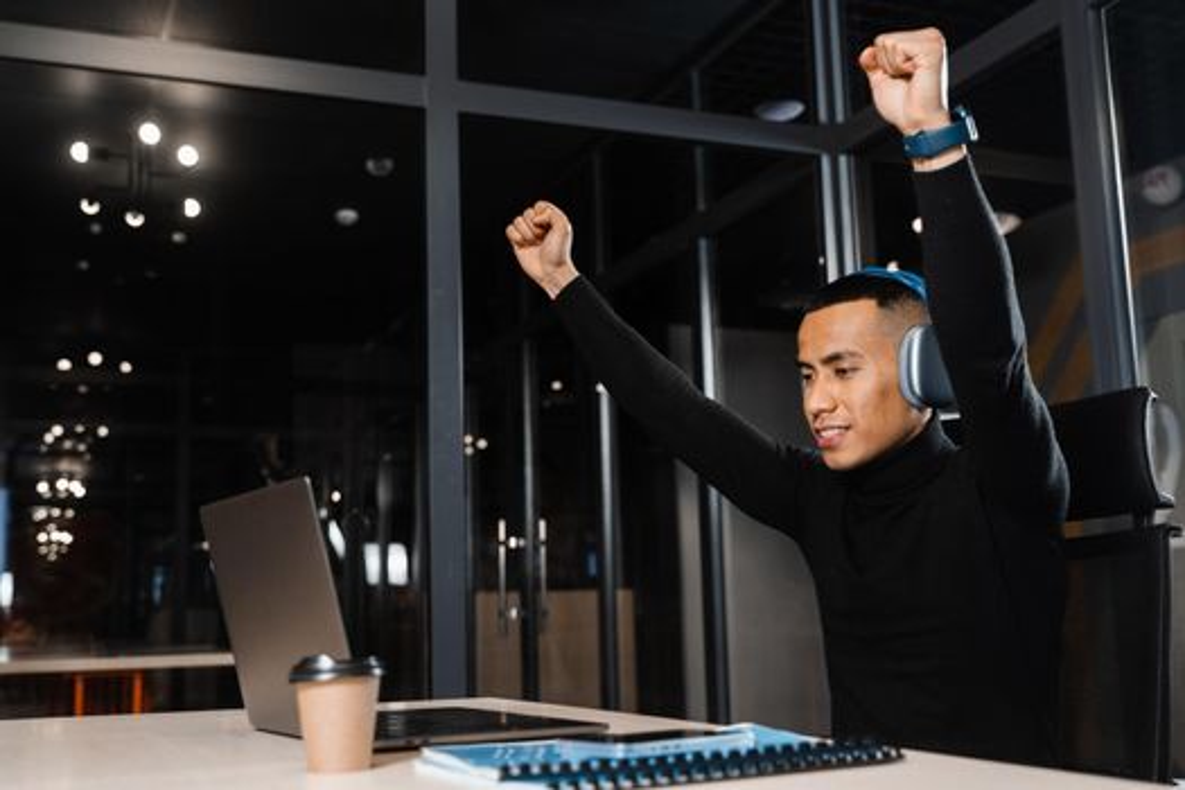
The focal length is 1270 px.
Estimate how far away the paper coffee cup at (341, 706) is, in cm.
104.8
